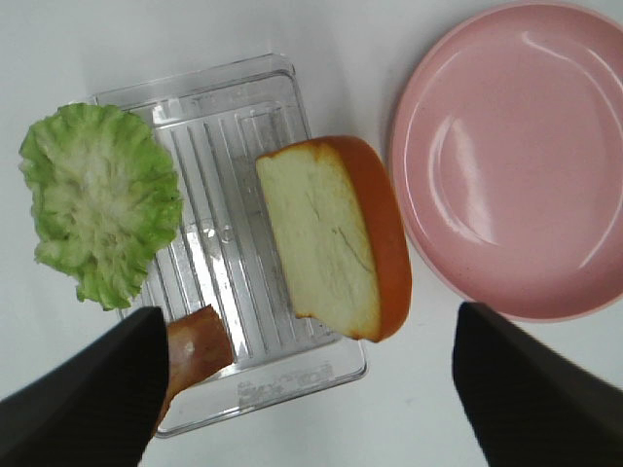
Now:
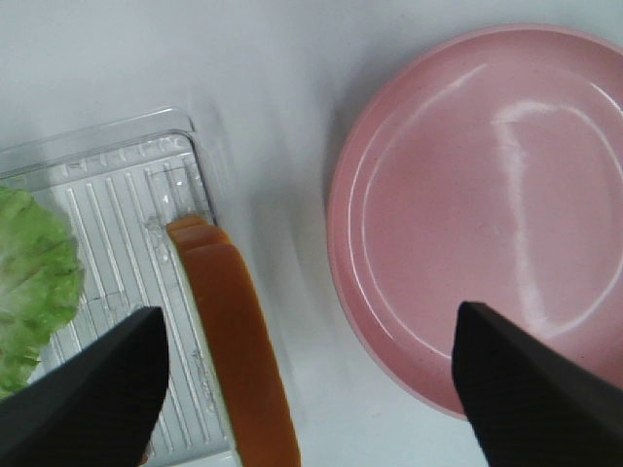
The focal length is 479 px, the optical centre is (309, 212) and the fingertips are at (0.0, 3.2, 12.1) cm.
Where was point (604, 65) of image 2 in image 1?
[601, 35]
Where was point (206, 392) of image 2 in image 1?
[282, 305]
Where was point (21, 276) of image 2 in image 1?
[138, 198]
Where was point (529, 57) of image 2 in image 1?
[545, 29]
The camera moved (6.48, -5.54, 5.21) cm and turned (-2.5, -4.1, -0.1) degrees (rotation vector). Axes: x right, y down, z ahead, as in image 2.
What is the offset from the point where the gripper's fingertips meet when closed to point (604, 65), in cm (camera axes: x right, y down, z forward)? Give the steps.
Same point in image 1: (601, 35)
Lens distortion: small
With the camera's turn undone = (601, 35) rotated by (2.5, 4.1, 0.1) degrees = (656, 2)
Shift in y = 2 - 65 = -63 px
Pixels from centre = 2 - 212 = -210 px
Depth = (focal length × move down - pixels from centre × move ahead) / shift = (479 × (-5.54) - (-210) × 5.21) / (-63) = (-2653.66 - (-1094.1)) / (-63) = -1559.56 / (-63) = 24.8 cm
Right of the camera ≈ 15.1 cm
Down from the camera ≈ -7.5 cm
Offset = (right, down, depth) - fingertips = (15.1, -7.5, 24.8) - (0.0, 3.2, 12.1) = (15.1, -10.7, 12.7) cm
Would closing now pinch that exact spot? no
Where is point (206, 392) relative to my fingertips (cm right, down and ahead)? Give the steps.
Same point in image 1: (282, 305)
Lens distortion: small
With the camera's turn undone = (282, 305) rotated by (2.5, 4.1, 0.1) degrees = (316, 283)
Shift in x = 316 - 206 = 110 px
Pixels from centre = 316 - 309 = 7 px
Depth = (focal length × move right - pixels from centre × move ahead) / shift = (479 × 6.48 - 7 × 5.21) / 110 = (3103.92 - 36.47) / 110 = 3067.45 / 110 = 27.9 cm
Right of the camera = (x - centre x) × depth / focal length = (206 - 309) × 27.9 / 479 = -6.0 cm
Down from the camera = (y - centre y) × depth / focal length = (392 - 212) × 27.9 / 479 = 10.5 cm
Offset = (right, down, depth) - fingertips = (-6.0, 10.5, 27.9) - (0.0, 3.2, 12.1) = (-6.0, 7.3, 15.8) cm
Would closing now pinch that exact spot? no
